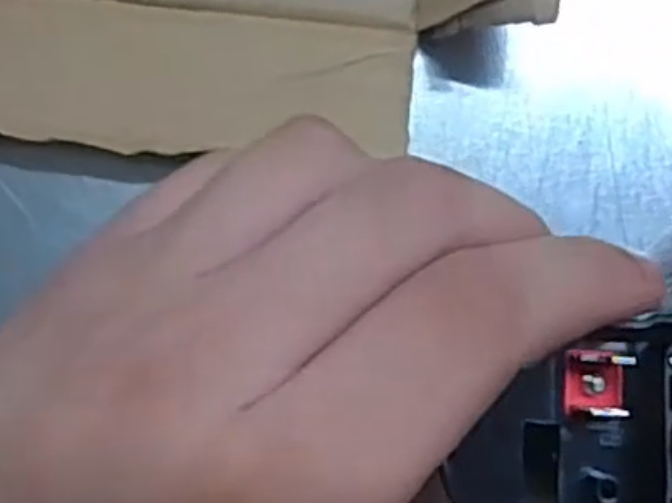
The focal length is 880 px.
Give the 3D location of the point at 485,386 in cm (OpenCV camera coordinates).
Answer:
(2.1, 1.9, 13.3)

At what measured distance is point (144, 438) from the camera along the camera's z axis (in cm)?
13.2

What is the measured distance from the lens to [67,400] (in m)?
0.142

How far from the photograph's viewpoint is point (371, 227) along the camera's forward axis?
0.144m

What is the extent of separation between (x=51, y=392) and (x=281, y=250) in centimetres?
4.4

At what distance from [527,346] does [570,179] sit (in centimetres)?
7.3

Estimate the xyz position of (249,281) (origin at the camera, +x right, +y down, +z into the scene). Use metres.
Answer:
(-0.014, 0.005, 0.143)

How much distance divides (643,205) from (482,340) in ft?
0.271

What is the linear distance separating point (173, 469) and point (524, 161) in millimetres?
107

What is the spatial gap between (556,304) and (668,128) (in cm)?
7.9

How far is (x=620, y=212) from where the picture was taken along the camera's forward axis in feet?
0.647

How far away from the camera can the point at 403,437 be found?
13.0 cm

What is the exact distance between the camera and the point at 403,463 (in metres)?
0.130

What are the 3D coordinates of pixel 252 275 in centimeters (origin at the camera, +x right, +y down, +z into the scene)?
(-1.4, 0.4, 14.4)

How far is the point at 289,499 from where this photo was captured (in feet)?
0.417

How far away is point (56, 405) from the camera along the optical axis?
5.60 inches

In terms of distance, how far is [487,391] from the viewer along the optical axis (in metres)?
0.133

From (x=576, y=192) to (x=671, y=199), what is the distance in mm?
20
